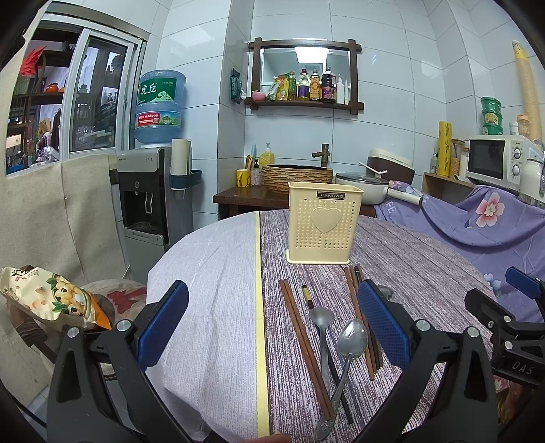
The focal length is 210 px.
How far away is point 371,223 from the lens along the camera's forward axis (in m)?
0.683

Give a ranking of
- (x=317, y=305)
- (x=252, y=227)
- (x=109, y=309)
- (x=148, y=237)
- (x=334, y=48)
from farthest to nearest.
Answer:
(x=334, y=48), (x=148, y=237), (x=252, y=227), (x=109, y=309), (x=317, y=305)

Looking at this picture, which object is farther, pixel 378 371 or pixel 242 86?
pixel 242 86

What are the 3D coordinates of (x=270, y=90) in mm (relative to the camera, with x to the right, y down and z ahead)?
(-9, -826, 1154)

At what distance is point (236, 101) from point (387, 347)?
1.270 meters

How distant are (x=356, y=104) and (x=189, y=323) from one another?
1.387 meters

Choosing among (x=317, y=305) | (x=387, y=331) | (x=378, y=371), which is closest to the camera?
(x=387, y=331)

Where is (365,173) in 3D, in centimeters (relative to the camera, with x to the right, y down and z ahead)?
(49.5, -24.7, 102.3)

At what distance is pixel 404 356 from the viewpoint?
5.5cm

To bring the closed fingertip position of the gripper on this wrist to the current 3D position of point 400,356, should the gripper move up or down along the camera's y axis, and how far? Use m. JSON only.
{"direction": "down", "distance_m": 0.018}

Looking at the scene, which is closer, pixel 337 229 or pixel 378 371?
pixel 378 371

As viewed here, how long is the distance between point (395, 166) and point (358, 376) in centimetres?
112.7

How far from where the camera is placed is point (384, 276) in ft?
1.198

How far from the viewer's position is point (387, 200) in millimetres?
900

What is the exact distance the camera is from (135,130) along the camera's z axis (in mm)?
816

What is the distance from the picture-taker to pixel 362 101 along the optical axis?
113.6 centimetres

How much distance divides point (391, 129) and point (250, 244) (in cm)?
126.4

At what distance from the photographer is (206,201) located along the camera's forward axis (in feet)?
3.676

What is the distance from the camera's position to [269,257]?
44.0 centimetres

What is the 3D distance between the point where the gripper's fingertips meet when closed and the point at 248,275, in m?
0.253

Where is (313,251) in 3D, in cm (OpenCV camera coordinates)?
(8.3, 6.2, 41.1)

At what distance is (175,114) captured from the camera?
2.845ft

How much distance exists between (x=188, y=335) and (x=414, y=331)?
0.827ft

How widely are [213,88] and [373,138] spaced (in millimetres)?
1029

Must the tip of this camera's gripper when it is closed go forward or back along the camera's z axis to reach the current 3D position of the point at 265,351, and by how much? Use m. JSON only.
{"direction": "forward", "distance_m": 0.080}

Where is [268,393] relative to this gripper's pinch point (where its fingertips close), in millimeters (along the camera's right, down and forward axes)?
(-4, 137, 26)

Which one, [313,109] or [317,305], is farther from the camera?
[313,109]
